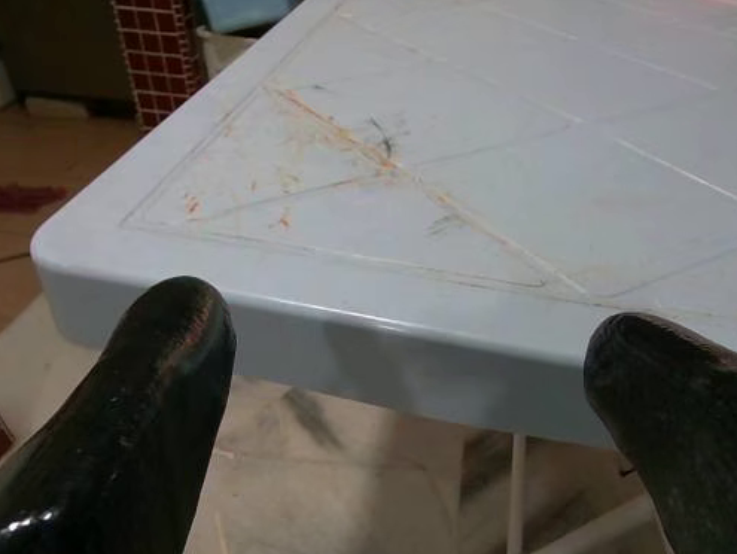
What's the distance to point column 700, row 499 from the camera position? Round it.
Answer:
3in.
Pick the nearer of point column 600, row 180 and point column 725, row 371.
Answer:
Point column 725, row 371.
I want to know how far point column 292, row 21 is from the camera. Round it.
Answer:
18in.
how far is it point column 559, row 216 to point column 167, row 286
Round it.
Answer:
7in.
What's the range from the camera to point column 559, row 216? Round it.
Answer:
10in.
Please compare point column 167, row 286 and point column 678, row 250 and say which is nearer to the camera.
Answer:
Point column 167, row 286.
